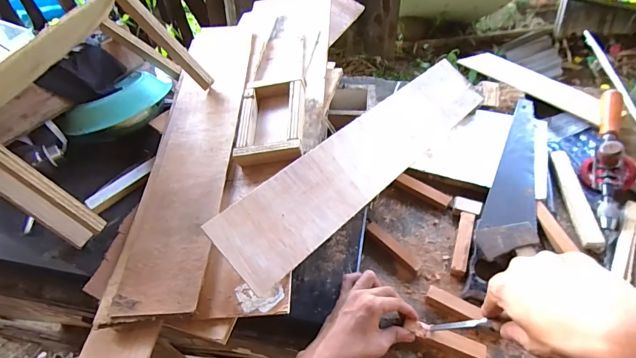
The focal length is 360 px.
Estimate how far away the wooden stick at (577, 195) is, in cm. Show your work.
Edges: (553, 150), (598, 252)
Physical size ~ 18.3 cm
Size in pixels = sqrt((598 - 553)**2 + (252 - 150)**2) = 111 px
Depth = focal length * physical size / size in pixels = 360 * 18.3 / 111 = 59.4 cm
